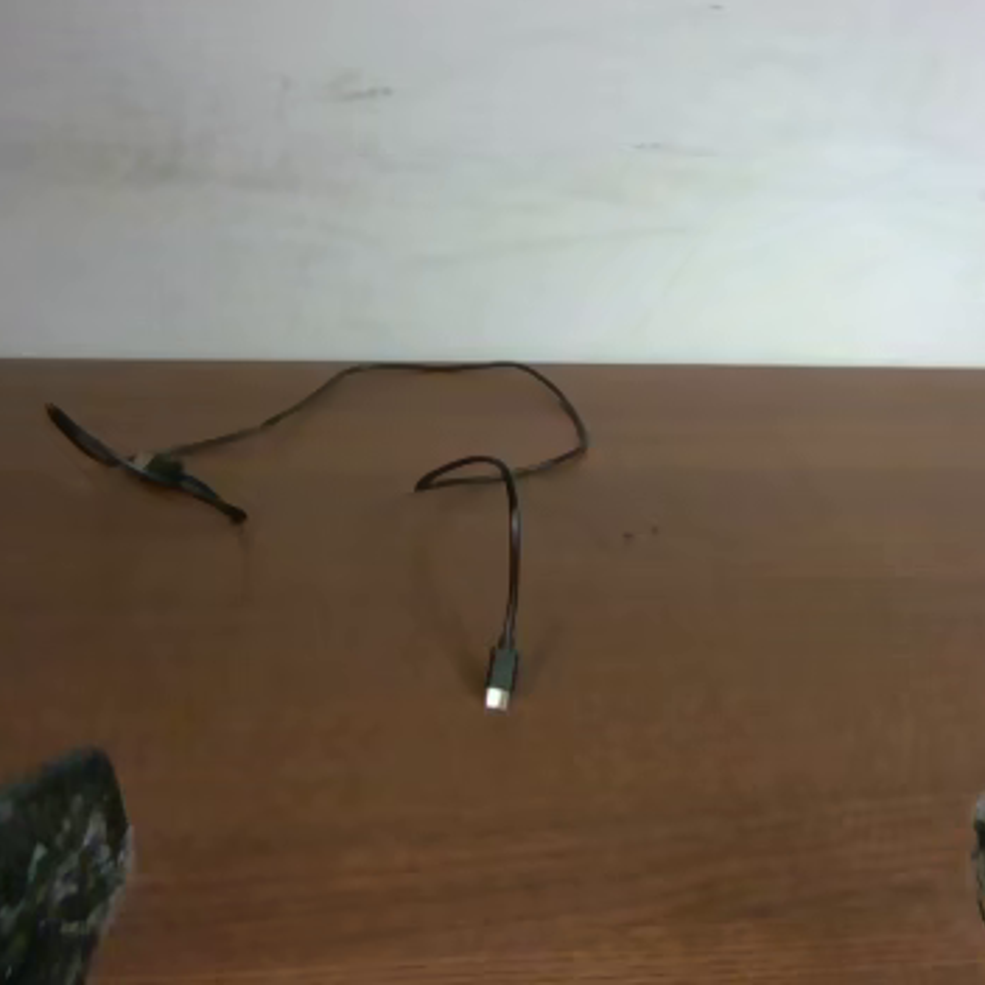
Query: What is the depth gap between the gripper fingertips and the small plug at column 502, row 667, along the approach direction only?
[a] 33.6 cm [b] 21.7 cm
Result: [b] 21.7 cm
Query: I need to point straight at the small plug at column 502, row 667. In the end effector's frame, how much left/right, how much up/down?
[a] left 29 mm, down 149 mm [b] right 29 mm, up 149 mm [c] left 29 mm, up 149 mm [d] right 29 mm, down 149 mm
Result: [a] left 29 mm, down 149 mm
